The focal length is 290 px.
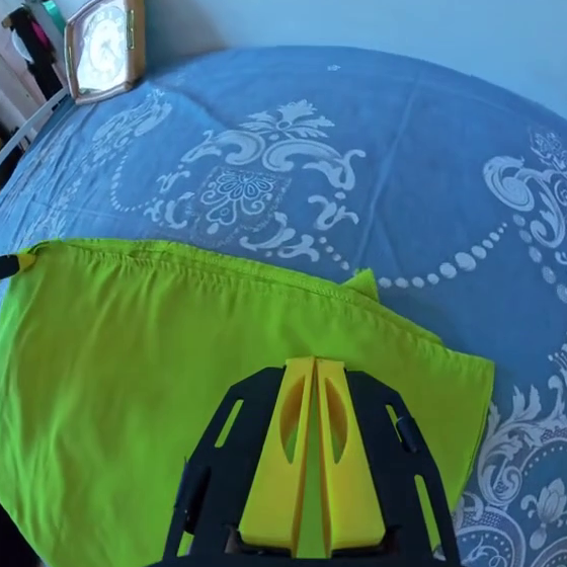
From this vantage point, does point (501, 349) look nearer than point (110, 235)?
Yes

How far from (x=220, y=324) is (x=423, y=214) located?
0.36 m

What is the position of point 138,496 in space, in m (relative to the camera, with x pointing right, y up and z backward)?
(-0.215, -0.275, -0.291)

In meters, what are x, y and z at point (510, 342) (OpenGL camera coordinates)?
(0.310, -0.060, -0.307)

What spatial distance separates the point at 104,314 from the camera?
0.45m

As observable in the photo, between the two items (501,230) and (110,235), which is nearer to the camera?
(501,230)

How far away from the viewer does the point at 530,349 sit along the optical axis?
29.6 cm

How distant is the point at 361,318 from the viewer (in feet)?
1.06

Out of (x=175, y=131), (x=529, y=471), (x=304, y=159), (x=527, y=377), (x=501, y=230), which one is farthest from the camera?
(x=175, y=131)

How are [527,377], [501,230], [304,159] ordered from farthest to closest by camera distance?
[304,159]
[501,230]
[527,377]

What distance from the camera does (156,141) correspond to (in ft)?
2.42

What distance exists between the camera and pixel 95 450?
33.6 cm

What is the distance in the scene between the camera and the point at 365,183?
49.0cm

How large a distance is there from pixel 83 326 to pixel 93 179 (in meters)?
0.53

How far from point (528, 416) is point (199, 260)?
0.52 m

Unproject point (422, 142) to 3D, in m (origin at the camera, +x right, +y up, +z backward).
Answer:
(0.270, 0.308, -0.527)

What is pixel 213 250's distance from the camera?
0.48m

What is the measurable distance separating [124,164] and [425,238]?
0.78m

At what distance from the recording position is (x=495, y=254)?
37.8 centimetres

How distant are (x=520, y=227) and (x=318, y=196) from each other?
0.36m

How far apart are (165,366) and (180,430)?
0.10 meters

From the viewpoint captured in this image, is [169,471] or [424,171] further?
[424,171]

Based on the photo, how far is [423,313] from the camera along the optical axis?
1.160ft
